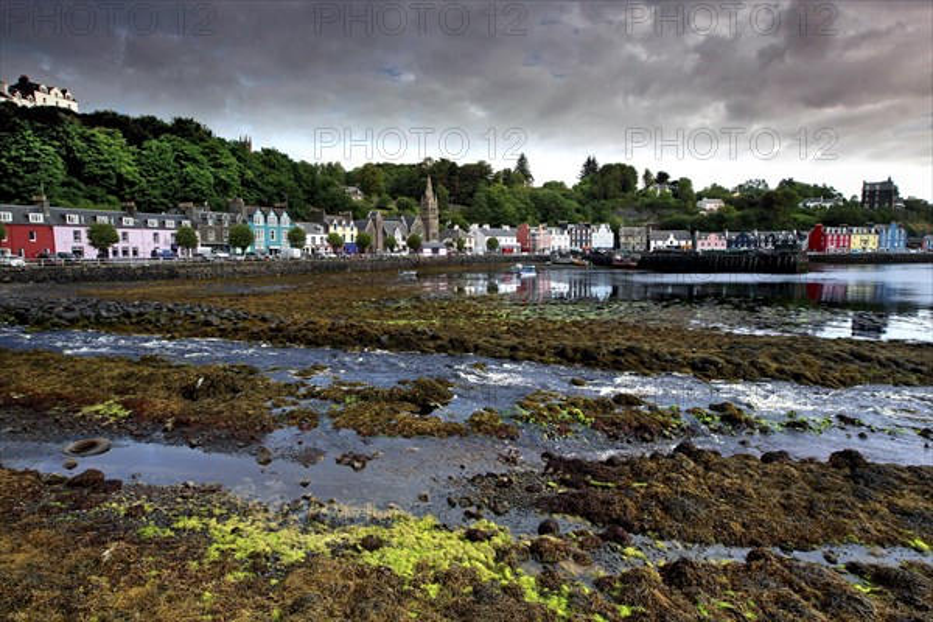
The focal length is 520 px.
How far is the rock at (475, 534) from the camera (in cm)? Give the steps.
Endpoints: (464, 535), (490, 535)
Actual size ≈ 34.4 cm
Size in the image = 490 - 464 = 26 px
Depth = focal length * actual size / size in the image = 520 * 34.4 / 26 = 688.0 cm
